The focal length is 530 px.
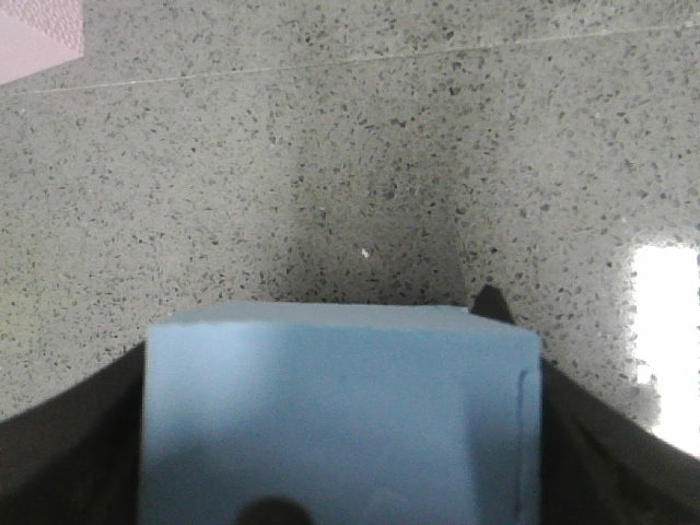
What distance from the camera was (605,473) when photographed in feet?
0.236

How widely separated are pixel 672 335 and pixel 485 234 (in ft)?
0.220

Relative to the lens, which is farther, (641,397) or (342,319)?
(641,397)

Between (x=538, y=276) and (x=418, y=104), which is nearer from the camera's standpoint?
(x=538, y=276)

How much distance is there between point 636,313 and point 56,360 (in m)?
0.247

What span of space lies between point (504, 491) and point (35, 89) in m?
0.298

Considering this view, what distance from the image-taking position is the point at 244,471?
7.9 centimetres

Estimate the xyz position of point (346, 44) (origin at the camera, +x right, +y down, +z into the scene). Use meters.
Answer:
(-0.002, -0.081, 0.225)

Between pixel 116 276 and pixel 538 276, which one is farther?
pixel 116 276

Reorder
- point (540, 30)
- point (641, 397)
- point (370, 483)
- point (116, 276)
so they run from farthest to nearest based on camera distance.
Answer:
point (116, 276) > point (540, 30) > point (641, 397) > point (370, 483)

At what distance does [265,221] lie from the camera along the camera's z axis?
227mm

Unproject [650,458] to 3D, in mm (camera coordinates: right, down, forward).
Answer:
(38, 28, 69)

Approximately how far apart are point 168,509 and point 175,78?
0.214m

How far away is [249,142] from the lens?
0.235m

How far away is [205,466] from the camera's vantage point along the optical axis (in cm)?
7.9

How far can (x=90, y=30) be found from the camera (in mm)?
274

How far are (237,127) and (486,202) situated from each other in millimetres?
113

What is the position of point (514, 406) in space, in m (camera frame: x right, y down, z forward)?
(0.025, 0.025, 0.081)

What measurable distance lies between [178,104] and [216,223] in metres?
0.061

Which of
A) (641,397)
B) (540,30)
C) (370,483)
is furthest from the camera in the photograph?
(540,30)

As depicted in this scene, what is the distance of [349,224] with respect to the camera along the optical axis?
0.215 m

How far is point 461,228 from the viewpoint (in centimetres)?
20.0

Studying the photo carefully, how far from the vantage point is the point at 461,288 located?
197 mm
